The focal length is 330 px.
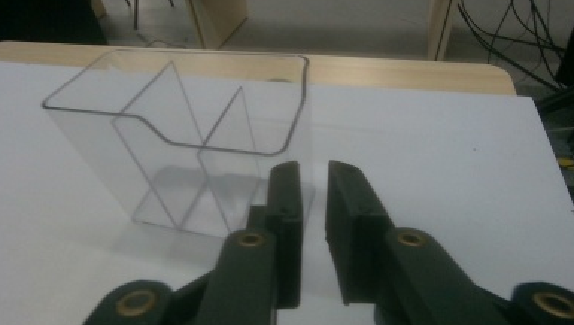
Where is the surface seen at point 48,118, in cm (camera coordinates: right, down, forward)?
(-25.6, -4.7, 34.4)

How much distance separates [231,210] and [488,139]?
0.21 meters

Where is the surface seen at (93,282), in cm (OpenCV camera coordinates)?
(-12.4, 7.7, 20.4)

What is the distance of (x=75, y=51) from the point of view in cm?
51.0

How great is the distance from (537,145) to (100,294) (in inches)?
12.85

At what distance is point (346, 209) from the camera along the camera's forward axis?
0.257ft

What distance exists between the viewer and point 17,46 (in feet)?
1.79

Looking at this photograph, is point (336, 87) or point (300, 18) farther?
point (300, 18)

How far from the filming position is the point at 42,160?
29.5cm

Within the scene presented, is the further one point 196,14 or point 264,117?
point 196,14

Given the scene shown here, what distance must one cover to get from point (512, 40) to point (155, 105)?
2051 mm

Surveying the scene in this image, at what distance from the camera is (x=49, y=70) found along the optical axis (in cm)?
42.5

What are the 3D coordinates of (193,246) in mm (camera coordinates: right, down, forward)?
(-63, 57, 217)

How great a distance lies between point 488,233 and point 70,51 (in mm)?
606

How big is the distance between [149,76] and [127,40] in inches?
87.52

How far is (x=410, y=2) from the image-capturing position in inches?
84.64

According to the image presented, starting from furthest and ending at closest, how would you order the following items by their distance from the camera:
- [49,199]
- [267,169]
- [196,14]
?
[196,14] > [49,199] > [267,169]

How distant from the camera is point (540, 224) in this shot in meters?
0.20

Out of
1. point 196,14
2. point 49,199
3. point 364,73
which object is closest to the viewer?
point 49,199

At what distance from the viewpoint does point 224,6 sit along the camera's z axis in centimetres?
188.3

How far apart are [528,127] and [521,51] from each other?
1.76 m

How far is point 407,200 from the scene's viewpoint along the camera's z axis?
226 mm

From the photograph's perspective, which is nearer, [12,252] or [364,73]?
[12,252]
